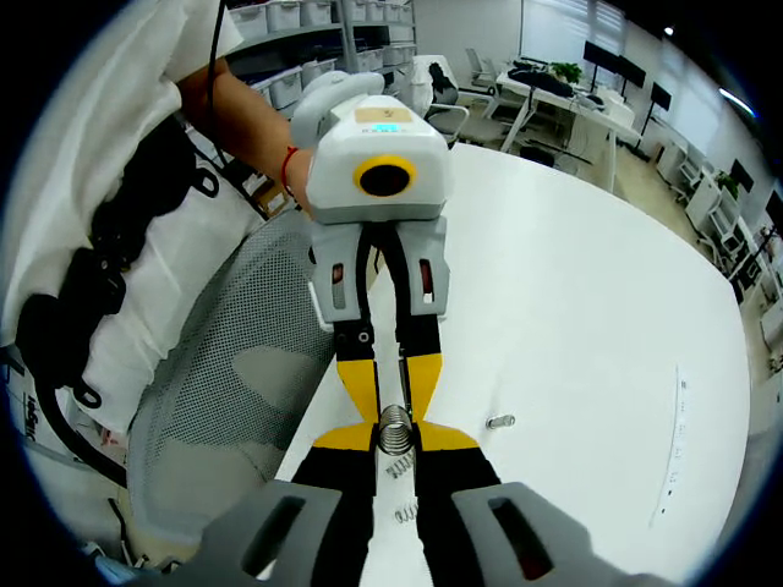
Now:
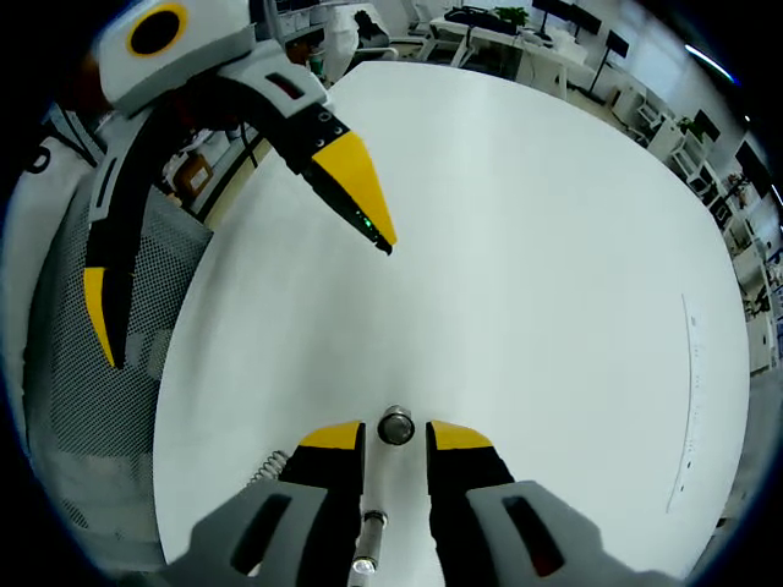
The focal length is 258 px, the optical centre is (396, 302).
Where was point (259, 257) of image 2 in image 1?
hidden
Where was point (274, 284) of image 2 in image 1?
hidden
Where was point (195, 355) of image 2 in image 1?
hidden
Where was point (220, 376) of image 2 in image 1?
[383, 394]
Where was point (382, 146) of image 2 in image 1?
[488, 248]
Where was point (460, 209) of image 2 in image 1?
[536, 306]
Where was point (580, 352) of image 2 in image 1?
[593, 398]
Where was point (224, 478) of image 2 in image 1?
hidden
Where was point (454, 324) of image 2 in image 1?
[528, 376]
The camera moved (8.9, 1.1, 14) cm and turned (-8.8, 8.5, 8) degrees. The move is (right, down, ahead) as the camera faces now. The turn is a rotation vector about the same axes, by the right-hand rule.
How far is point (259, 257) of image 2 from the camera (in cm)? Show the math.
In image 1: hidden, so can't triangulate
Depth by eye: about 19.7 cm
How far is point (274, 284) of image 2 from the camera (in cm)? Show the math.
In image 1: hidden, so can't triangulate
Depth by eye: about 18.8 cm
